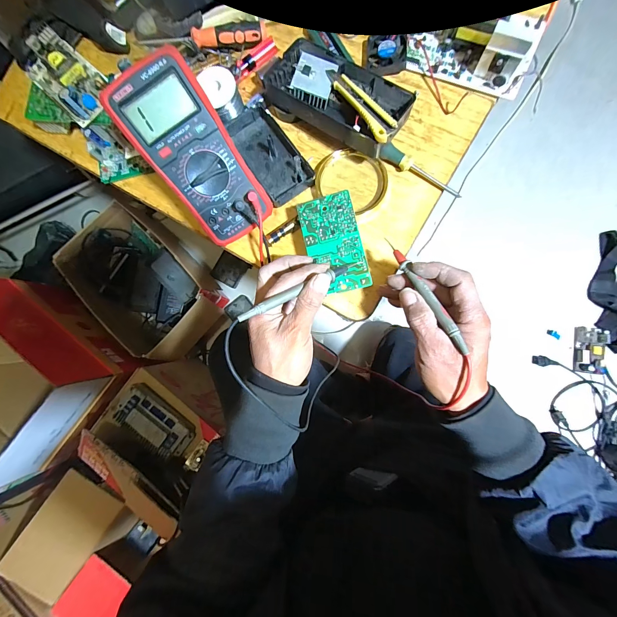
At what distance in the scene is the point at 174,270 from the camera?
0.847 meters

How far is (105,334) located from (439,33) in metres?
0.895

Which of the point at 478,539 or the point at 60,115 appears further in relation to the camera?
the point at 60,115

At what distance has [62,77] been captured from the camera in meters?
0.371

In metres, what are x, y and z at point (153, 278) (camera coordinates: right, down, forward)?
(-0.435, -0.083, 0.834)

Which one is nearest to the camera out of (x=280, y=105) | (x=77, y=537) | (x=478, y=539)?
(x=478, y=539)

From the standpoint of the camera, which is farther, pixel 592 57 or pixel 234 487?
pixel 592 57

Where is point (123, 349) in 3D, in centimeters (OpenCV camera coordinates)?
(-46.8, 10.4, 75.4)

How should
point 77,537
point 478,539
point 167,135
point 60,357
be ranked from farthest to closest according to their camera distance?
point 77,537, point 60,357, point 167,135, point 478,539

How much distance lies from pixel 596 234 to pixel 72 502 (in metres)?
1.504

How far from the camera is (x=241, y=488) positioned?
0.890 feet

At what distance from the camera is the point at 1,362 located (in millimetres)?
836

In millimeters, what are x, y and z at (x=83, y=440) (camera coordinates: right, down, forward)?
(-465, 274, 614)

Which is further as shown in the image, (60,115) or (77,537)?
(77,537)

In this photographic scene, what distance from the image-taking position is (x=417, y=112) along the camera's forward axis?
38.3 centimetres

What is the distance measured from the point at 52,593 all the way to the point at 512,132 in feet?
5.599

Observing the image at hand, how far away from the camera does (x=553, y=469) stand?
0.259m

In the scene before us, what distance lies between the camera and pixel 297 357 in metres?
0.289

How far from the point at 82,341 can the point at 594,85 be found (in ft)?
5.160

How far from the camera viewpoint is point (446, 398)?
28.5 cm

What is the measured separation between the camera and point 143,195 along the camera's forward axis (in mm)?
414

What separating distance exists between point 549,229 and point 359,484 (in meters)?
0.921

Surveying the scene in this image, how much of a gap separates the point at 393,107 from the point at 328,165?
10.0cm
